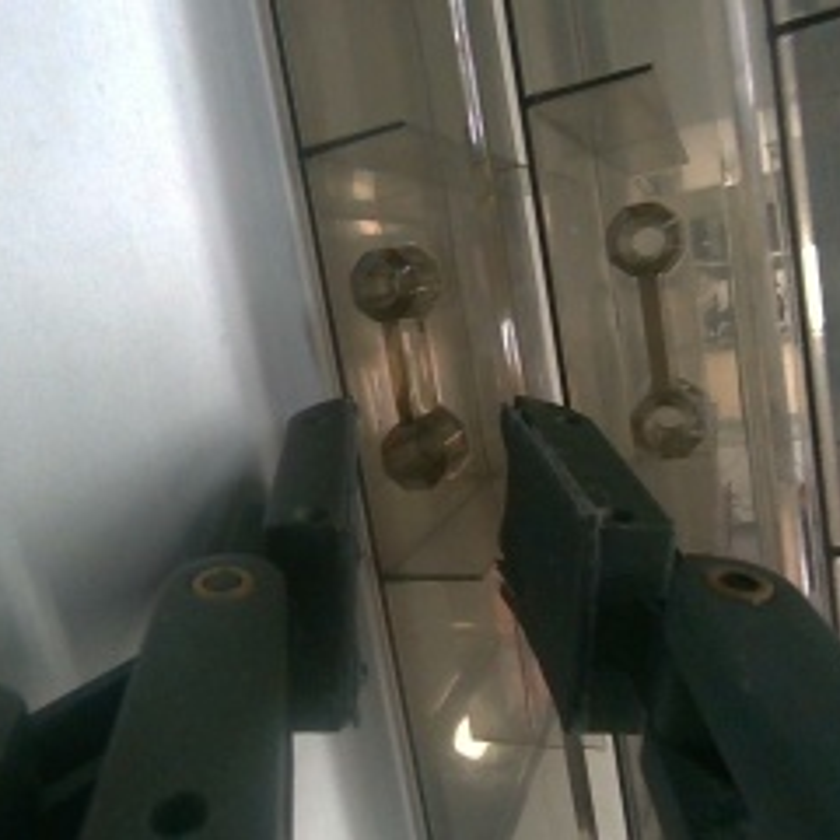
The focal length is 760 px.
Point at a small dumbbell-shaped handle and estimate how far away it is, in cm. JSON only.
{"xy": [397, 274], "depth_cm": 9.9}
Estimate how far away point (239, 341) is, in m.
0.11
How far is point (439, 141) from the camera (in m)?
0.10
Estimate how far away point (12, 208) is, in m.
0.08
